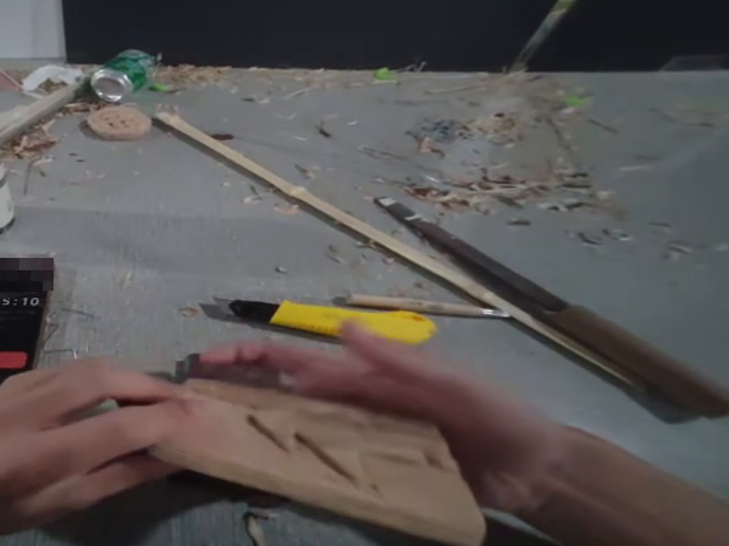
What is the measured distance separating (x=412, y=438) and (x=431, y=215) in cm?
37.2

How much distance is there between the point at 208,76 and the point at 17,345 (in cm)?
66.0

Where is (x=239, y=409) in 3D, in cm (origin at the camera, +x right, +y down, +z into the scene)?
(-5.1, 8.5, 20.8)

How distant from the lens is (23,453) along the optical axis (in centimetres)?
12.7

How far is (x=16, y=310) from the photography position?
26.9 cm

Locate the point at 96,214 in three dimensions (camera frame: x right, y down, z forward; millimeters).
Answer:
(-245, -79, 385)

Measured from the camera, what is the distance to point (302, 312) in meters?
0.37

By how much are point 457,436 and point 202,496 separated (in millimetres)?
148

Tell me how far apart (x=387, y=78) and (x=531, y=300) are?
56.2cm

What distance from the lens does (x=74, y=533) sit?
0.21 m

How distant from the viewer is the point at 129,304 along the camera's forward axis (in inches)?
12.93

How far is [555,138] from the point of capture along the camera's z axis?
761mm

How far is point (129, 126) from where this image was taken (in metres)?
0.50

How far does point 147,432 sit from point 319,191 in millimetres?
420

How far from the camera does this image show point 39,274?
12.12 inches

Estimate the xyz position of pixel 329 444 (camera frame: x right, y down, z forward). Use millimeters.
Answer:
(-13, 95, 204)

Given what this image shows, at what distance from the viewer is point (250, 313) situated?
0.37 meters
